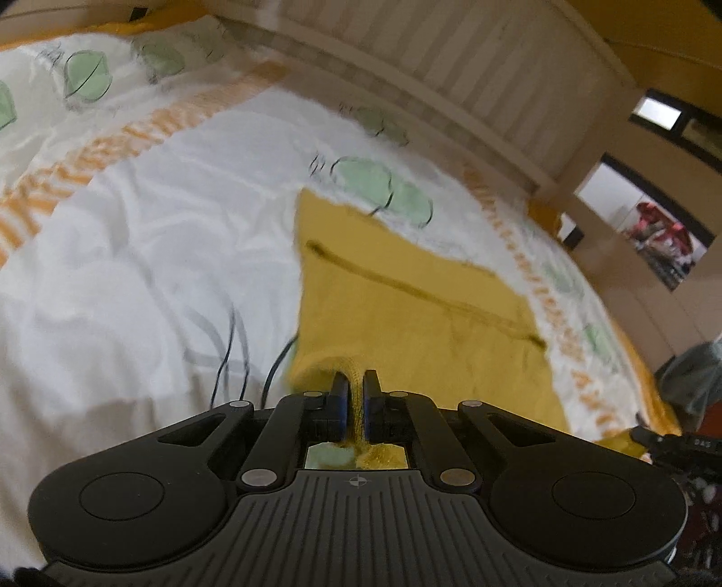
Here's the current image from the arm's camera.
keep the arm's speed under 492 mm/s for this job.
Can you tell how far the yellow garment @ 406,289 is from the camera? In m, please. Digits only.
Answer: 0.406
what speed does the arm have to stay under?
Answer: it has to stay under 492 mm/s.
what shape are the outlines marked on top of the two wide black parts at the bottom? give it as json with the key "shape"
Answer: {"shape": "round"}
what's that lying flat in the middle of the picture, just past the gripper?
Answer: a yellow garment
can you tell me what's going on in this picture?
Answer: a black gripper is holding part of a yellow garment that's spread out on a bed with a white patterned cover, with another gripper holding some yellow fabric off to the right.
